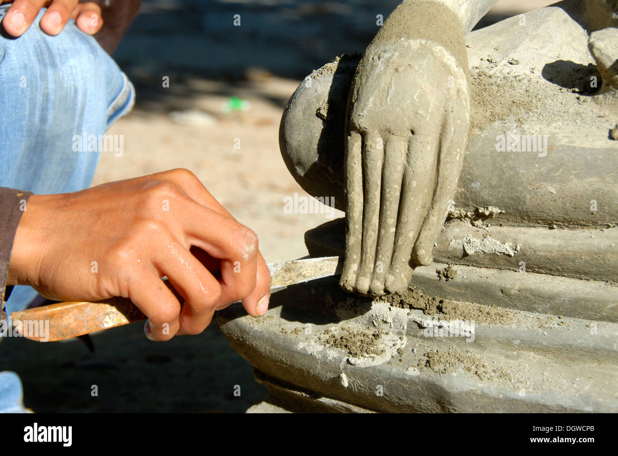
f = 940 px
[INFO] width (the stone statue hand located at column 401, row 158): 0.07 m
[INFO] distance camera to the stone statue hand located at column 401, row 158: 0.53 m
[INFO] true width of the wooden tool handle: 0.02 m
